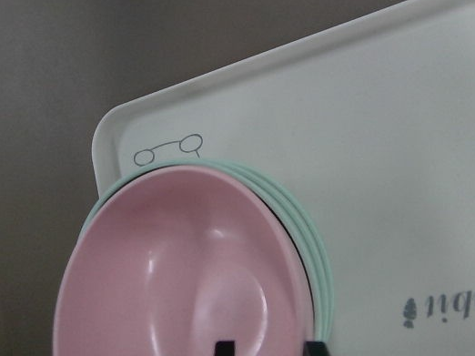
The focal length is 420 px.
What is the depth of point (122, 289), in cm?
24.3
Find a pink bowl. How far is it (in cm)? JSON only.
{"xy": [184, 265], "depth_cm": 25.3}
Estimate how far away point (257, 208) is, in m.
0.219
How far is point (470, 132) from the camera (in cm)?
23.7
